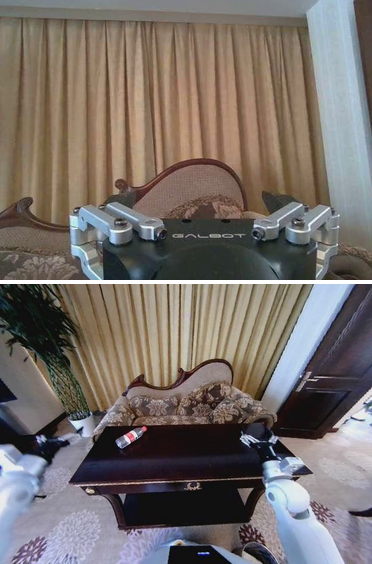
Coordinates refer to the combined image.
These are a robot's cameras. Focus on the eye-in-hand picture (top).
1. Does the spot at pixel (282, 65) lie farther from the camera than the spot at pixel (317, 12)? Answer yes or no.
Yes
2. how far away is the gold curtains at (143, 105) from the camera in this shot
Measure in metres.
2.24
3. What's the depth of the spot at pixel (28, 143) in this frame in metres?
2.12
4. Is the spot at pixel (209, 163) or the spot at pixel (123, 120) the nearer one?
spot at pixel (209, 163)
